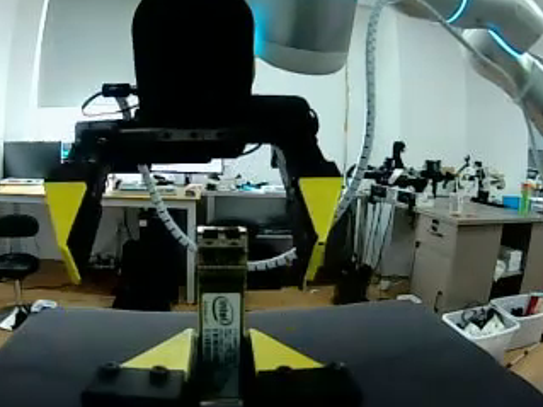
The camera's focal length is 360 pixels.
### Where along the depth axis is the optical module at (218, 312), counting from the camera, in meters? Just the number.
0.11

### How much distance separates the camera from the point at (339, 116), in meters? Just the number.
3.06

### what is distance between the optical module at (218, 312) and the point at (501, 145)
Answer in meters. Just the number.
3.32

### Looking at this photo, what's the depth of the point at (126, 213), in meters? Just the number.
2.72

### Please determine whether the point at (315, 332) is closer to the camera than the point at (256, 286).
Yes.

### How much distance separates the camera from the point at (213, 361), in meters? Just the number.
0.10

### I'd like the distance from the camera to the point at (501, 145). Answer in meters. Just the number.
2.66

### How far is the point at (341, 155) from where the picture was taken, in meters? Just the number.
3.10

